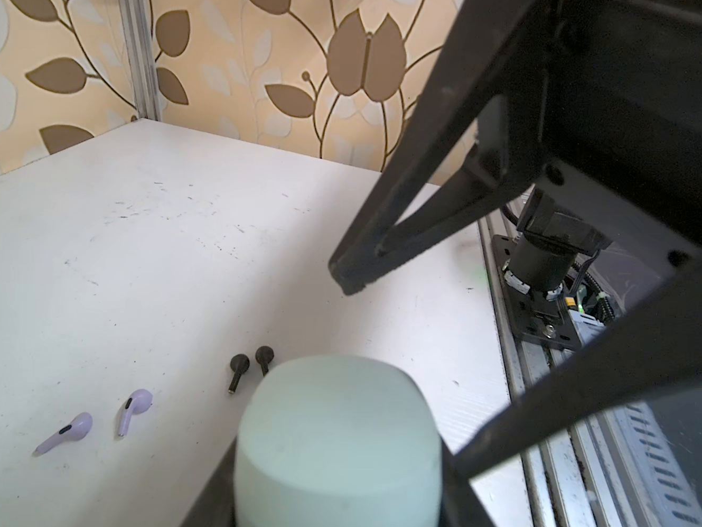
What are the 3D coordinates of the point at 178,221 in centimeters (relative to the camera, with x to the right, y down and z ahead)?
(-23.4, -5.4, 46.7)

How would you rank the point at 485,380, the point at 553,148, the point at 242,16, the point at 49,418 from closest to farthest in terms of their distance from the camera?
1. the point at 553,148
2. the point at 49,418
3. the point at 485,380
4. the point at 242,16

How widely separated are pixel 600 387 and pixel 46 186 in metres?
0.65

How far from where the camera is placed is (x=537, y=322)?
40.8cm

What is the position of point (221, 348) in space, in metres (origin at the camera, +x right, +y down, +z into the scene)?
(-0.122, 0.073, 0.329)

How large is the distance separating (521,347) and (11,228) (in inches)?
23.79

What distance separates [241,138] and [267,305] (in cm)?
53.3

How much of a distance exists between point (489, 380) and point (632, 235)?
281mm

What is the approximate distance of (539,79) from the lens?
0.09m

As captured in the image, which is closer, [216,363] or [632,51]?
[632,51]

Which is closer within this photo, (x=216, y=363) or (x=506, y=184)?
(x=506, y=184)

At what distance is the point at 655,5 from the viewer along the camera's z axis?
0.207 ft

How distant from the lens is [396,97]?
0.68m

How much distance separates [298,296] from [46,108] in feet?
1.81

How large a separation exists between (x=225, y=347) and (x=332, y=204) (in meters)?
0.30

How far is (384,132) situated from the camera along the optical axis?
718 millimetres

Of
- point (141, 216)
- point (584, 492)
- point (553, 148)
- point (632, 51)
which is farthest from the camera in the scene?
point (141, 216)

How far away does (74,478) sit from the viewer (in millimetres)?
234

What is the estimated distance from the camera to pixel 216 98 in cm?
74.6

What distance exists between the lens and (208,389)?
0.30 m

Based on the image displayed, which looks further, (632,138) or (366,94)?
(366,94)

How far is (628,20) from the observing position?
0.07m

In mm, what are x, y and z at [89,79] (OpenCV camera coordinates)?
(-488, -320, 622)
